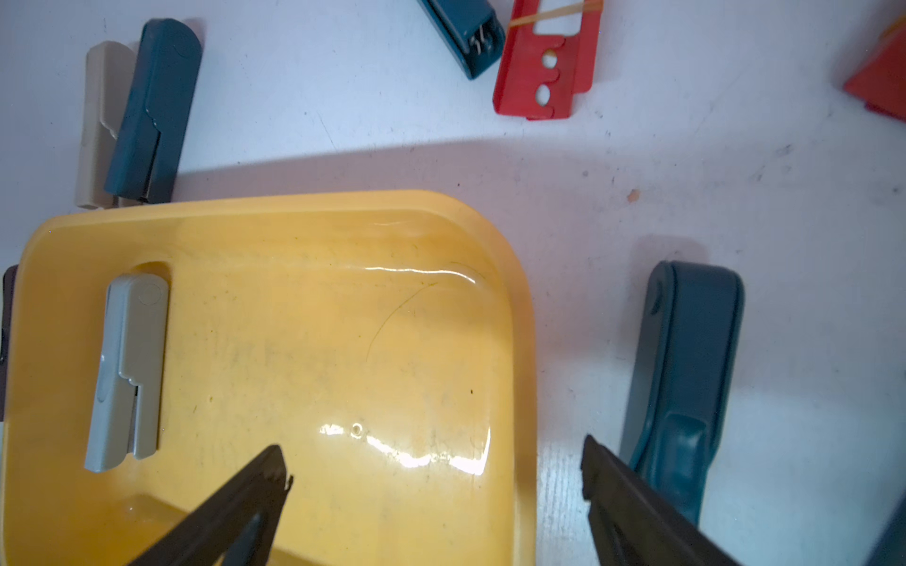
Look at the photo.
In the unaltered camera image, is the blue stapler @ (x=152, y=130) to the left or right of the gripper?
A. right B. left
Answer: B. left
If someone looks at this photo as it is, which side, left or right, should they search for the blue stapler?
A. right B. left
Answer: B. left
